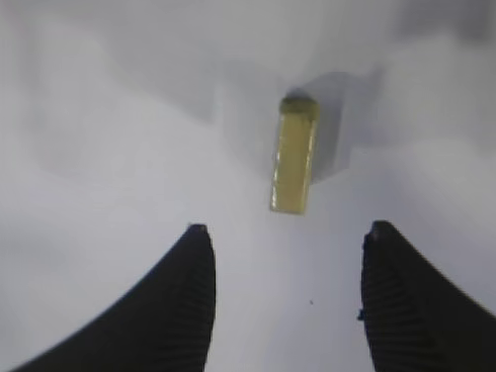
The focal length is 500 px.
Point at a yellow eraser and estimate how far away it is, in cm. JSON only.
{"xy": [300, 112], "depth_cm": 14.7}
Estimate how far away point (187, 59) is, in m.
0.168
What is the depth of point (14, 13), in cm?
17.1
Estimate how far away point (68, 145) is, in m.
0.182
